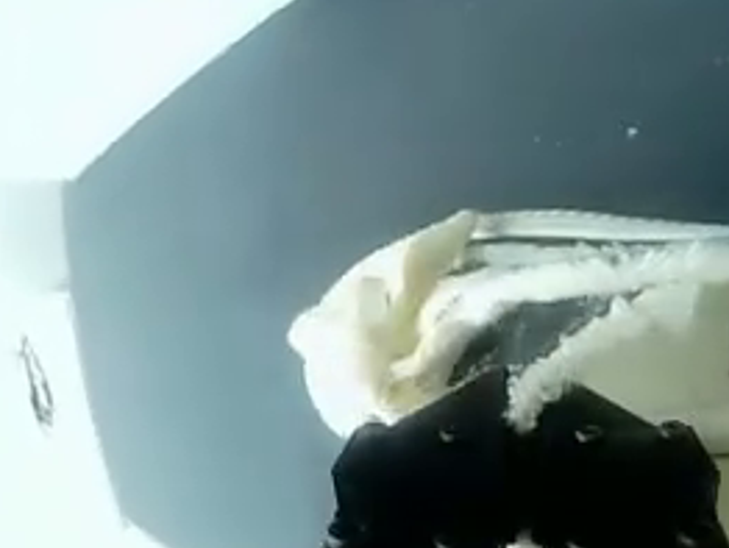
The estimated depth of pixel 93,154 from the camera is 47 centimeters.
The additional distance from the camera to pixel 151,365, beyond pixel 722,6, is 28 centimeters.
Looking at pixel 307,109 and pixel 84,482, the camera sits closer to pixel 307,109.
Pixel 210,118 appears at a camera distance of 35 centimeters.
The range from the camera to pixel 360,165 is 28 centimeters.
